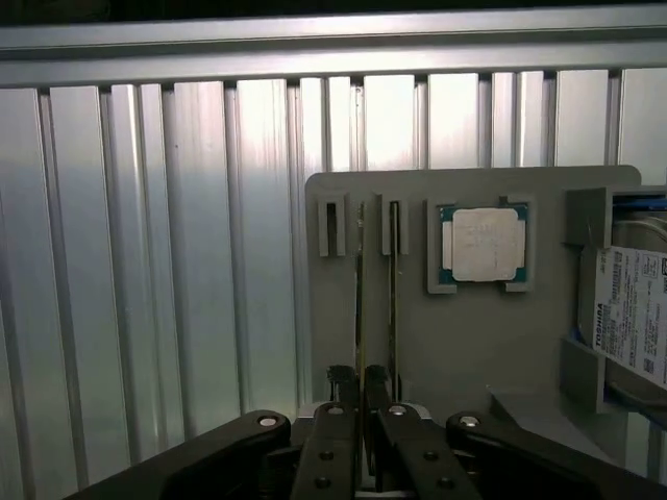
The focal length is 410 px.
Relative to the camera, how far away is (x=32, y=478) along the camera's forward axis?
28.4 cm

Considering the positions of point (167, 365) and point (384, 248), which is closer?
point (384, 248)

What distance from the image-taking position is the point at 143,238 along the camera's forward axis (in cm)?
26.7

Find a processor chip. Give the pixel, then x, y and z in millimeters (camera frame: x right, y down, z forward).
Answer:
[482, 246], at (86, -5, 236)

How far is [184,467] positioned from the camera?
81 millimetres

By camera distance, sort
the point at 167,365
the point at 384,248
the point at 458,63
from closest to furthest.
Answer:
the point at 384,248, the point at 458,63, the point at 167,365

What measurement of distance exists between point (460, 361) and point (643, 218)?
0.414 feet

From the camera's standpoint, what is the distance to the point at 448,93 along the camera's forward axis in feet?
0.828

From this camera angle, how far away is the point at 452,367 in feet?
0.846

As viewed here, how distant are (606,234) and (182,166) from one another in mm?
247

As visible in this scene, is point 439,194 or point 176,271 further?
point 176,271

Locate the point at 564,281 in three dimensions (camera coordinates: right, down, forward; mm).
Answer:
(143, 16, 250)

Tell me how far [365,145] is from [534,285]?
0.445 feet

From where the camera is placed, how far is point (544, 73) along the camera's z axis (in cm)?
25.3

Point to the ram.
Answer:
(361, 281)

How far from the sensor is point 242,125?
259 mm

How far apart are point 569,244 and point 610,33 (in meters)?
0.132

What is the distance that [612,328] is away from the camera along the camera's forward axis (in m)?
0.214

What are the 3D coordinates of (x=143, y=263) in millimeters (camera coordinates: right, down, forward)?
(-124, 5, 268)

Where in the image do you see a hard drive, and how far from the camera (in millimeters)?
[631, 313], 199 millimeters
